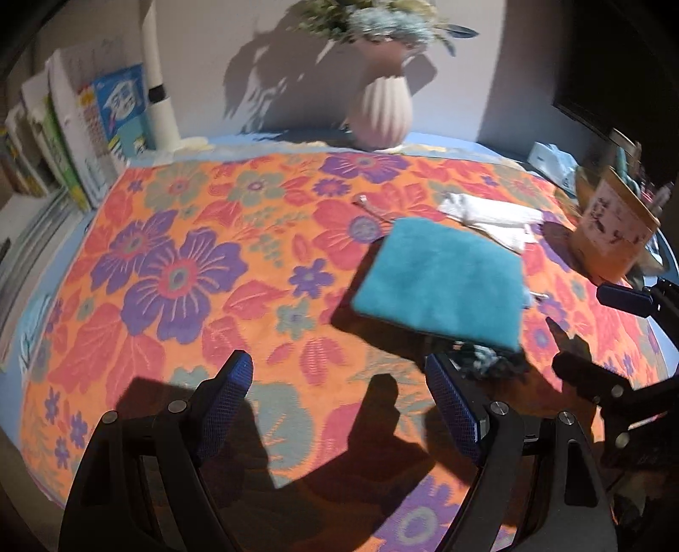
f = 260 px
Q: For this image, determine the depth of the spot at pixel x=398, y=173. Report lengths in meters. Number only.
A: 0.293
Q: depth from camera for the spot at pixel x=339, y=456
Report lengths in meters. Number only.
A: 0.113
Q: Which of the spot at pixel x=239, y=233 and the spot at pixel x=179, y=393 is the camera farther from?
A: spot at pixel x=239, y=233
Q: So how far away from us is the spot at pixel x=290, y=420 in this picture in meters? Number only.
A: 0.125
